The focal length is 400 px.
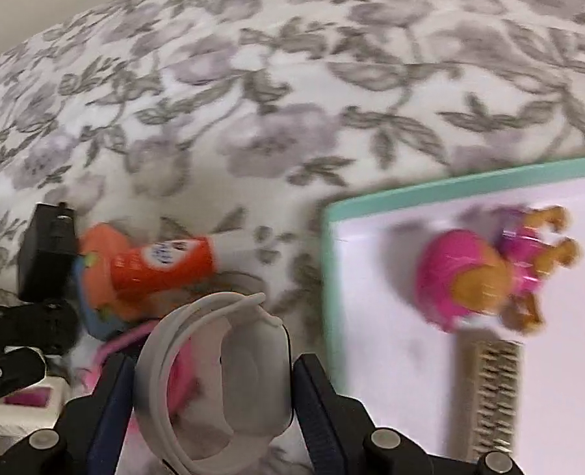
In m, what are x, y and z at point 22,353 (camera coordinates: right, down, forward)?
(-0.125, 0.055, 0.150)

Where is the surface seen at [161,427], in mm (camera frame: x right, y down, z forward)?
(-35, 54, 98)

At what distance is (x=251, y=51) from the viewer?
0.279m

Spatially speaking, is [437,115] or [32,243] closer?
[32,243]

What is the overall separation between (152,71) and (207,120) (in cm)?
9.7

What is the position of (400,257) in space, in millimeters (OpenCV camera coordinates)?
(52, 9, 186)

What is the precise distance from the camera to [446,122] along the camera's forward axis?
0.217 m

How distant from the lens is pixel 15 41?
47.2 centimetres

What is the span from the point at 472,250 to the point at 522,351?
0.058m

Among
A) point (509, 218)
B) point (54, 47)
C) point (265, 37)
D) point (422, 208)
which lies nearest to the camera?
point (509, 218)

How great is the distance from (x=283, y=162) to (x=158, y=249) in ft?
0.293

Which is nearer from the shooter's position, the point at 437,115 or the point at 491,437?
the point at 491,437

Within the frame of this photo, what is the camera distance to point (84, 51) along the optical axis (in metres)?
0.369

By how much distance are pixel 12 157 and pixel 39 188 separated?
0.087 meters

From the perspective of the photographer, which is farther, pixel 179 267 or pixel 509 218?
pixel 179 267

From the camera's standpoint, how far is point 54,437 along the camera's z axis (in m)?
0.064

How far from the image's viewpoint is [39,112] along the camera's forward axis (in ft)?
1.102

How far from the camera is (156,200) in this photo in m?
0.239

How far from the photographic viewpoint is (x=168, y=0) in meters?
0.366

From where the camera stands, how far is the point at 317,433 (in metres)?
0.088

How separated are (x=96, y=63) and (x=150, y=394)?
0.369 metres

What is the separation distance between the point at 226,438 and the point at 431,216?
142mm

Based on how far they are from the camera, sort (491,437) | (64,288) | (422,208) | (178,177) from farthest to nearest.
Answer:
(178,177) > (64,288) > (422,208) > (491,437)
